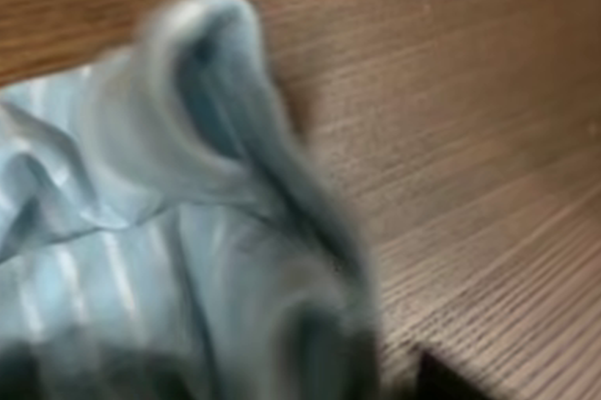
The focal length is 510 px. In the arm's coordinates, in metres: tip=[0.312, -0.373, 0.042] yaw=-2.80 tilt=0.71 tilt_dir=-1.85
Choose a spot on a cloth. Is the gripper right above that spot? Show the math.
Cloth: at (90, 305)
Spot straight below the gripper: (154, 331)
Offset right in the image ≈ -0.017 m
Offset up in the image ≈ 0.008 m
Image right, in the arm's axes = (cos(yaw), sin(yaw)) = (cos(-2.80), sin(-2.80)) = (-0.942, -0.335)
Image up, in the arm's axes = (-sin(yaw), cos(yaw)) = (0.335, -0.942)
Move = offset right × image right + offset up × image up = -0.017 × (-0.942, -0.335) + 0.008 × (0.335, -0.942) = (0.019, -0.002) m
Goal = tip + move = (0.312, -0.373) + (0.019, -0.002) = (0.331, -0.375) m
Distance to move = √(0.019² + (-0.002)²) = 0.019 m
Lined up (within 0.02 m)? 0.019 < 0.02, so yes
